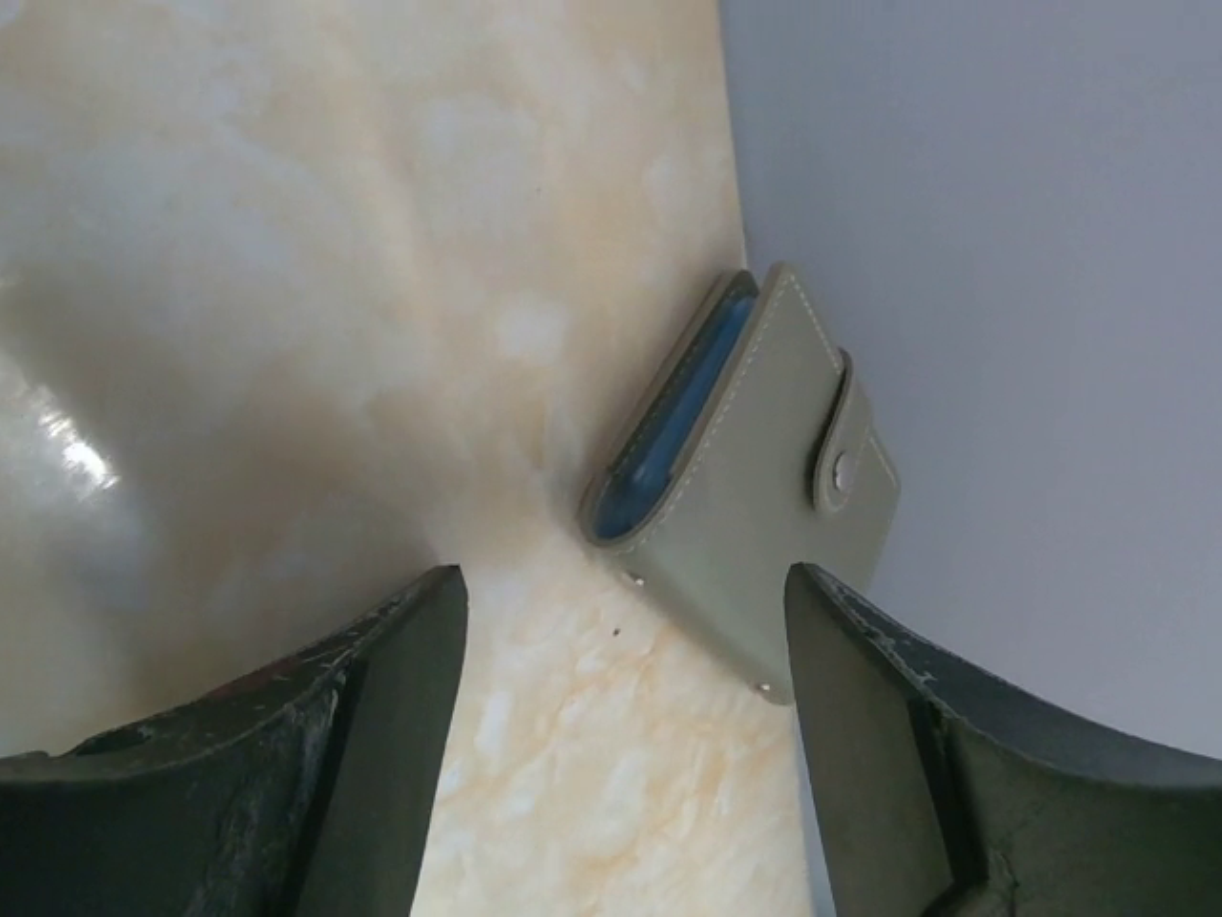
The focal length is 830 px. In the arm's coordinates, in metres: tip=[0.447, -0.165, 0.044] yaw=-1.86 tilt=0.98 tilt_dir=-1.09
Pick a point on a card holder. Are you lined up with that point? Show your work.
Card holder: at (730, 507)
Spot straight below the gripper: (528, 544)
Offset right in the picture ~ 0.043 m
Offset up in the picture ~ 0.001 m
Picture right, in the arm's axes = (cos(yaw), sin(yaw)) = (cos(-1.86), sin(-1.86)) = (-0.285, -0.958)
Picture up, in the arm's axes = (-sin(yaw), cos(yaw)) = (0.958, -0.285)
Move = offset right * picture right + offset up * picture up = 0.043 * (-0.285, -0.958) + 0.001 * (0.958, -0.285) = (-0.011, -0.041) m
New position = tip + move = (0.447, -0.165) + (-0.011, -0.041) = (0.436, -0.206) m
Distance to move = sqrt((-0.011)**2 + (-0.041)**2) = 0.042 m
Lined up (within 0.02 m)? 0.042 >= 0.02, so no
